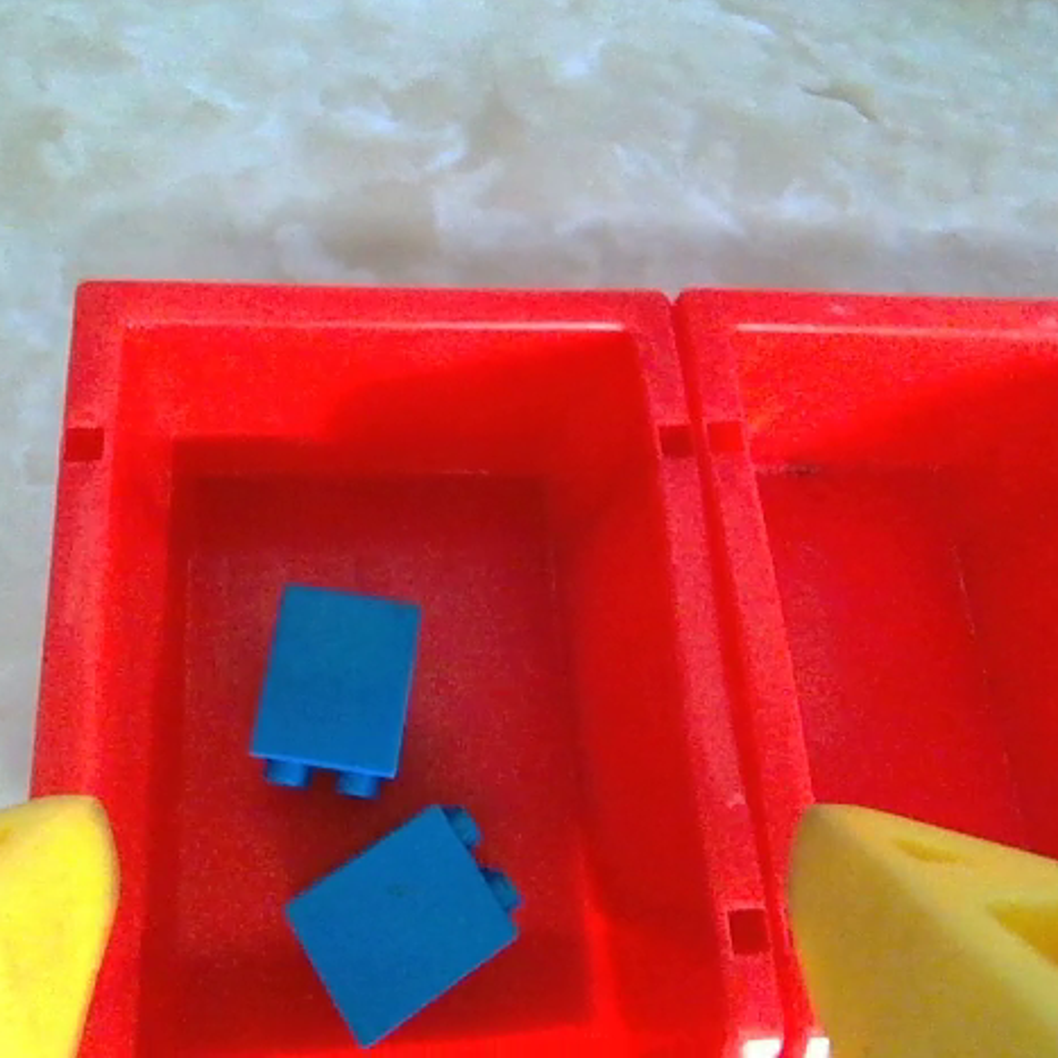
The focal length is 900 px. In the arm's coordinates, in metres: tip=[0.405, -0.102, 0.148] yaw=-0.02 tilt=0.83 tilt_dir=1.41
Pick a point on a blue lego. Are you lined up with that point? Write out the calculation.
Blue lego: pixel (408, 916)
Where the gripper would land if it went straight down: (375, 853)
Offset right in the image ≈ 0.007 m
Offset up in the image ≈ -0.012 m
Image right, in the arm's axes = (cos(yaw), sin(yaw)) = (cos(-0.02), sin(-0.02)) = (1.000, -0.020)
Image up, in the arm's axes = (-sin(yaw), cos(yaw)) = (0.020, 1.000)
Move = offset right × image right + offset up × image up = 0.007 × (1.000, -0.020) + (-0.012) × (0.020, 1.000) = (0.007, -0.012) m
Goal = tip + move = (0.405, -0.102) + (0.007, -0.012) = (0.412, -0.114) m
Length of the move = √(0.007² + (-0.012)²) = 0.014 m
Lined up (within 0.02 m)? 0.014 < 0.02, so yes
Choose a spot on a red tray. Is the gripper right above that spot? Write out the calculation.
Red tray: pixel (837, 549)
Where the gripper would land if it went straight down: (375, 853)
Offset right in the image ≈ 0.131 m
Offset up in the image ≈ 0.083 m
Image right, in the arm's axes = (cos(yaw), sin(yaw)) = (cos(-0.02), sin(-0.02)) = (1.000, -0.020)
Image up, in the arm's axes = (-sin(yaw), cos(yaw)) = (0.020, 1.000)
Move = offset right × image right + offset up × image up = 0.131 × (1.000, -0.020) + 0.083 × (0.020, 1.000) = (0.133, 0.080) m
Goal = tip + move = (0.405, -0.102) + (0.133, 0.080) = (0.538, -0.022) m
Length of the move = √(0.133² + 0.080²) = 0.155 m
Lined up (within 0.02 m)? 0.155 ≥ 0.02, so no
